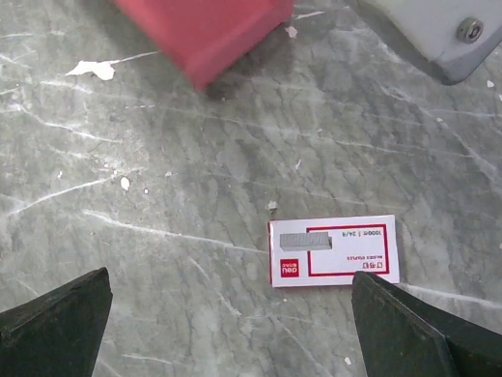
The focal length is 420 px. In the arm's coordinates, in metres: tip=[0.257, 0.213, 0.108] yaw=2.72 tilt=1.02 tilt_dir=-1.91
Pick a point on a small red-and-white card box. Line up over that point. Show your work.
Small red-and-white card box: pixel (322, 248)
Going straight down, the gripper lands at: (261, 286)
Error right in the image ≈ 0.036 m
Error up in the image ≈ 0.020 m
Image right, in the arm's axes = (cos(yaw), sin(yaw)) = (cos(2.72), sin(2.72)) = (-0.912, 0.409)
Image up, in the arm's axes = (-sin(yaw), cos(yaw)) = (-0.409, -0.912)
Move = error right × image right + error up × image up = 0.036 × (-0.912, 0.409) + 0.020 × (-0.409, -0.912) = (-0.041, -0.004) m
Target = tip + move = (0.257, 0.213) + (-0.041, -0.004) = (0.216, 0.209) m
Distance to move = √((-0.041)² + (-0.004)²) = 0.041 m
Lined up already (within 0.02 m)? 0.041 ≥ 0.02, so no
